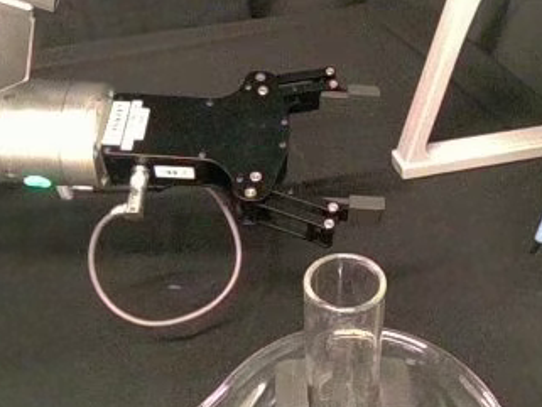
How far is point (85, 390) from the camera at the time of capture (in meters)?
0.368

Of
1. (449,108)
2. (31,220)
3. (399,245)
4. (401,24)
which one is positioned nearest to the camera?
(399,245)

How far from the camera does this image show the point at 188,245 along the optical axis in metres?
0.459

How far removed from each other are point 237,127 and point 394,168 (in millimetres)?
205

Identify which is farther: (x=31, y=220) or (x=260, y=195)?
(x=31, y=220)

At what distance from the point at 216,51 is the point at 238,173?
1.352ft

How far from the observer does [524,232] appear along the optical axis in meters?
0.460

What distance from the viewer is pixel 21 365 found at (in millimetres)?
385

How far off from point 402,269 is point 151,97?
0.197 meters

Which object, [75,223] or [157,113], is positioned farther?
[75,223]

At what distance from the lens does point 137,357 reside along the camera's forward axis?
1.265 feet

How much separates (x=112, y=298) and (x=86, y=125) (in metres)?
0.128

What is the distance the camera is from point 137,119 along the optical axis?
0.356 meters

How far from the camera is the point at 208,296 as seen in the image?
0.419 m

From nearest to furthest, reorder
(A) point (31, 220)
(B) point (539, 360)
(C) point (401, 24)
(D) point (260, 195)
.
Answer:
(D) point (260, 195) < (B) point (539, 360) < (A) point (31, 220) < (C) point (401, 24)

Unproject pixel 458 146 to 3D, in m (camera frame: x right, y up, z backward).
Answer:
(0.150, 0.046, -0.527)

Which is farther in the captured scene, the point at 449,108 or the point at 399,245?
the point at 449,108

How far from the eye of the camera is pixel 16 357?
390 mm

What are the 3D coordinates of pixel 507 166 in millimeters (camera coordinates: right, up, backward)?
(188, 30, -522)

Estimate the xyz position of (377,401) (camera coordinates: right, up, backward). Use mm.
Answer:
(23, -43, -146)

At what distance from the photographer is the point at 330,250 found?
0.452 m

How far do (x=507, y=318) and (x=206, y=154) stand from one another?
0.683ft

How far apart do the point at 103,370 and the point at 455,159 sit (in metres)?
0.302
